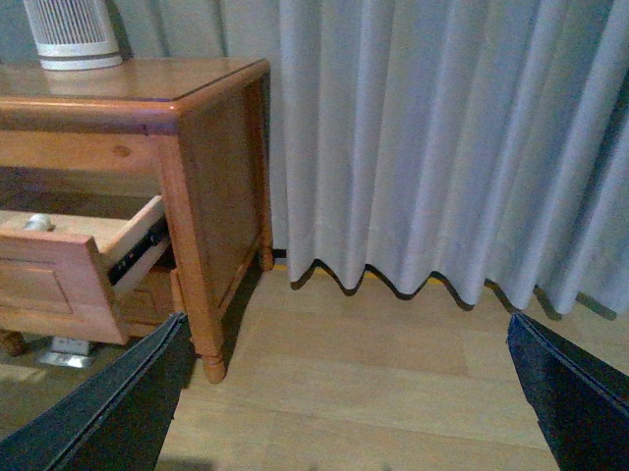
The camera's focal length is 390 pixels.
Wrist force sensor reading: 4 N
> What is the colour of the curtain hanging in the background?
Pale greyish blue
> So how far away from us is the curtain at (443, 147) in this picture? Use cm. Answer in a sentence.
The depth is 74.2 cm.
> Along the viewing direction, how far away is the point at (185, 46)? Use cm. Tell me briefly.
Around 77.9 cm.
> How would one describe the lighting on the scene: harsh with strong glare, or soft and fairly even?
Soft and fairly even
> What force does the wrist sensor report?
The wrist sensor reports a force of 4 N.
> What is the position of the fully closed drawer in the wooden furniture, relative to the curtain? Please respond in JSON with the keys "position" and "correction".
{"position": "to the left of the curtain", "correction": "The drawer is not fully closed; it is pulled open."}
